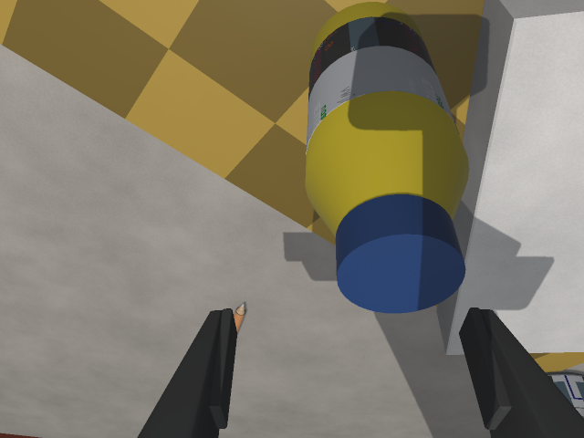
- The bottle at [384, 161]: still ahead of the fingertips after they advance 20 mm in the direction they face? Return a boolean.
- True
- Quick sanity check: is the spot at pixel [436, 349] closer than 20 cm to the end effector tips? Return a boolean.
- False
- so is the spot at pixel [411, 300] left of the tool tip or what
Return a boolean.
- False
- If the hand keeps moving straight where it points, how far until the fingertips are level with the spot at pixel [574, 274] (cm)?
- Close to 8.3 cm.
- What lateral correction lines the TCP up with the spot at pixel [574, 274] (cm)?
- I'd say 12.6 cm right.
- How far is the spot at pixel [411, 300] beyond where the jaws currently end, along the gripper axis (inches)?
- 0.3 in in the pointing direction.
